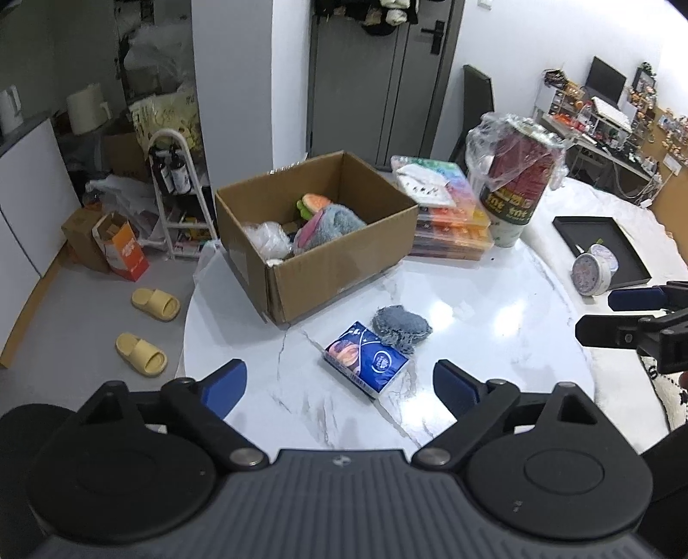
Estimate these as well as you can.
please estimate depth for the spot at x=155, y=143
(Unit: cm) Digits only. 89.9
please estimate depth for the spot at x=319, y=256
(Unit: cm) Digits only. 30.9
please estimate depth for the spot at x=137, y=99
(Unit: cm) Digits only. 146.2
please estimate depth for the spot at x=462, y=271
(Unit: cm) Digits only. 44.7
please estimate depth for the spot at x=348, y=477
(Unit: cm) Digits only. 5.4
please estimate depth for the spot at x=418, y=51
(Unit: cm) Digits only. 138.5
